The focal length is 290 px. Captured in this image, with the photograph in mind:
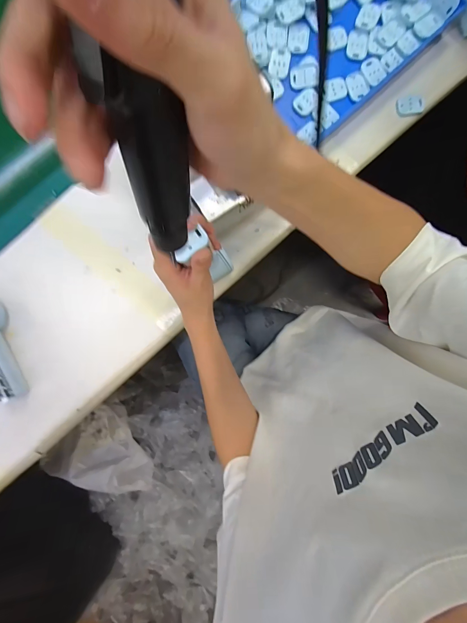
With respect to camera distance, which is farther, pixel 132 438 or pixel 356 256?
pixel 132 438

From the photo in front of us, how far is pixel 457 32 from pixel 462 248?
387 mm

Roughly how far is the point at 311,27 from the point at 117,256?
42.7 centimetres

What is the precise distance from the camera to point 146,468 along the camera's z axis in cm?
109.9

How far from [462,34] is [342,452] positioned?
58.7cm

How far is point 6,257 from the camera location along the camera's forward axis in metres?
0.436

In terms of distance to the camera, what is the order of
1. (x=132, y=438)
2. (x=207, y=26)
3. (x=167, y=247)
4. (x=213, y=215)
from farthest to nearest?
(x=132, y=438) > (x=213, y=215) > (x=167, y=247) > (x=207, y=26)

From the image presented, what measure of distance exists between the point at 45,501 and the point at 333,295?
113.7 centimetres

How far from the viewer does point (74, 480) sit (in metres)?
0.973

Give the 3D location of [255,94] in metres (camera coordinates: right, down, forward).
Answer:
(0.008, -0.078, 0.106)

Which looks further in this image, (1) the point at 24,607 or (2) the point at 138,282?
(1) the point at 24,607

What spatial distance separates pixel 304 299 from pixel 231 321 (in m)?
0.727

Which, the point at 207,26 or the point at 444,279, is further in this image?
the point at 444,279

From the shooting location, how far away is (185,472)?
1103mm

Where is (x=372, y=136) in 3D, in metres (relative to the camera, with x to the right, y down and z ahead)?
(0.205, -0.258, 0.431)

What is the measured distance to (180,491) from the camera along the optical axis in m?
1.103

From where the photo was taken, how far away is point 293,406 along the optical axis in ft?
1.380

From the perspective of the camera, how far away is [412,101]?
0.424m

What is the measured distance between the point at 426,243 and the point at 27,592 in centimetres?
111.7

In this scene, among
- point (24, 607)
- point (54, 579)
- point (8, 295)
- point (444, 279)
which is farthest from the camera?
point (54, 579)

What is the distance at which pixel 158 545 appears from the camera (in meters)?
1.095

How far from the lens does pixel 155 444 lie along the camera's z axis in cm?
112.3

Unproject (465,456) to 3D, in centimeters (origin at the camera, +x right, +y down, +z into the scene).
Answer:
(15.6, 9.7, 19.6)
